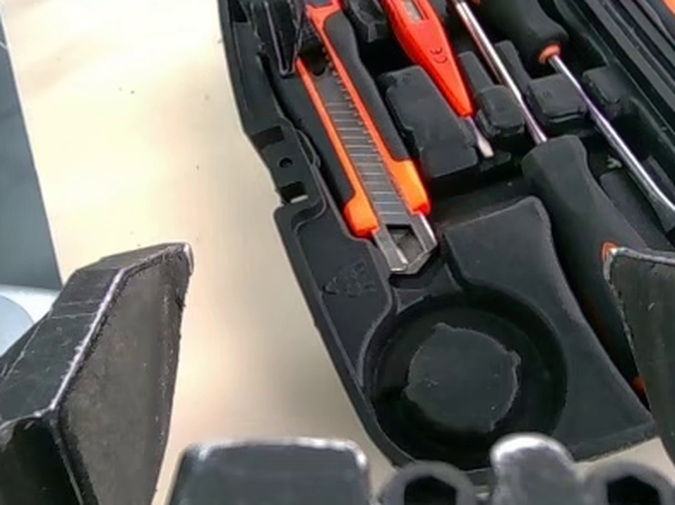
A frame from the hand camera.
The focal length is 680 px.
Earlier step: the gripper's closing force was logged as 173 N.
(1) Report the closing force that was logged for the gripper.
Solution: 173 N
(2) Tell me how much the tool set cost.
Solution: The photo doesn't show what the tool set cost, so I can't tell.
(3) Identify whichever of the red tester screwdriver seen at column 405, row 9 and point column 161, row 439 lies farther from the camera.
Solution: red tester screwdriver seen at column 405, row 9
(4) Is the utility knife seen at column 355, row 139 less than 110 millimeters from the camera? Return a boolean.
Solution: false
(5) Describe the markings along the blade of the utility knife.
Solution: The blade has a row of evenly spaced slanted lines scored across it.
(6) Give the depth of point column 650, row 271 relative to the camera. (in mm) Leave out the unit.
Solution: 90
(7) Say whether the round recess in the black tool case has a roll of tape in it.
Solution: No, it's empty.
